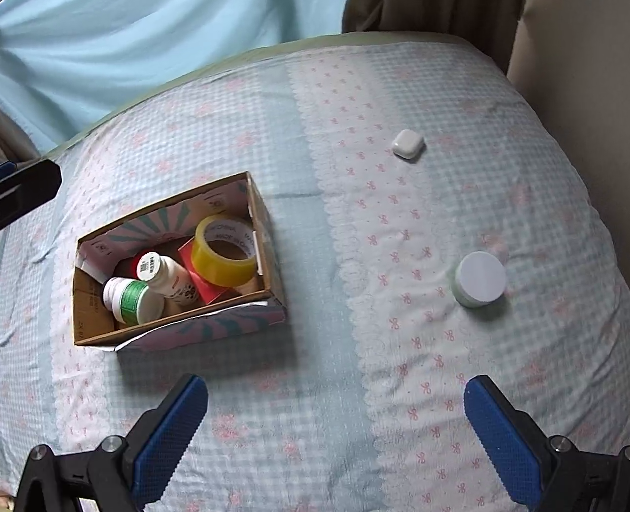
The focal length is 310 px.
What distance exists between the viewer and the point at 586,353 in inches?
11.93

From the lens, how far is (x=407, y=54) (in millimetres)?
568

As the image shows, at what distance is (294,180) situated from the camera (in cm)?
47.6

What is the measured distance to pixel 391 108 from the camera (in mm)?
511

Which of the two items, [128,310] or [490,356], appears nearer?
[490,356]

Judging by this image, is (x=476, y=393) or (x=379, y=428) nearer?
(x=476, y=393)

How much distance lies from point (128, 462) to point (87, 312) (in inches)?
17.04

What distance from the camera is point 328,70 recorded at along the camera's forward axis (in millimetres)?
572

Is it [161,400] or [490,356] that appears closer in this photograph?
[490,356]

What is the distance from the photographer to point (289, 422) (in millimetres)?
345

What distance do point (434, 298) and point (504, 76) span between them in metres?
0.617

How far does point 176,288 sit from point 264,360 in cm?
15.2

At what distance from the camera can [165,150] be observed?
553mm

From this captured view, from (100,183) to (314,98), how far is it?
1.656 feet

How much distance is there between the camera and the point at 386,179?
1.502ft

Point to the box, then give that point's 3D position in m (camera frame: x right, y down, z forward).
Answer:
(265, 244), at (-0.057, -0.014, 0.356)

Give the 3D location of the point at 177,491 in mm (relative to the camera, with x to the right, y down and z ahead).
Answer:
(-212, 334, 313)

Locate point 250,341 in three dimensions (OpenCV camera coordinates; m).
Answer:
(-0.089, 0.114, 0.394)
